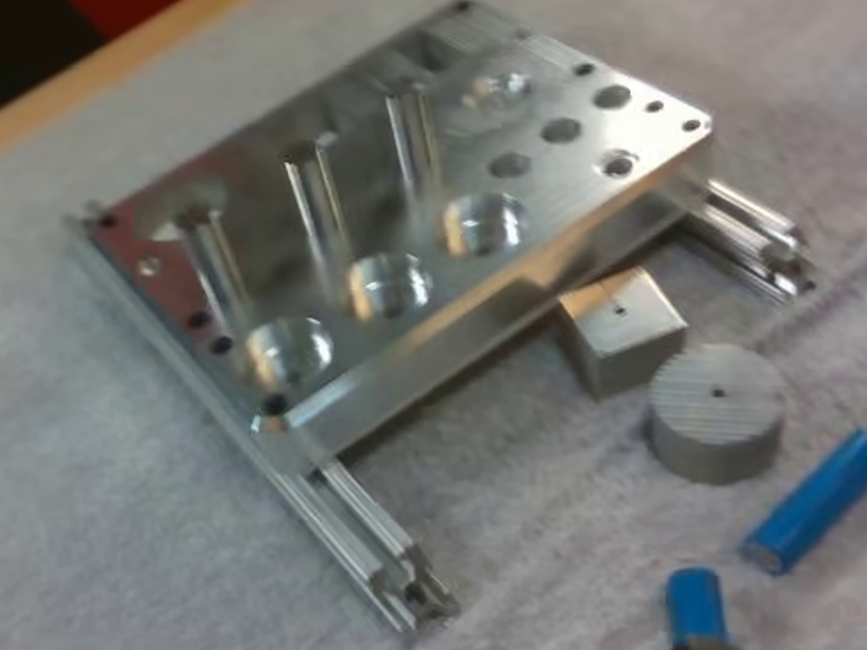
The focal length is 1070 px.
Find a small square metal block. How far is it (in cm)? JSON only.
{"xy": [624, 325], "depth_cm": 45.4}
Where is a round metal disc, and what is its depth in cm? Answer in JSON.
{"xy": [717, 394], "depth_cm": 42.4}
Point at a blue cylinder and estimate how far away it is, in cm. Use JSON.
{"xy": [846, 474], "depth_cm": 40.4}
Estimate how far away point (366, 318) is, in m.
0.46
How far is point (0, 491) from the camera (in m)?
0.51
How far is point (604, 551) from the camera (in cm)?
42.2
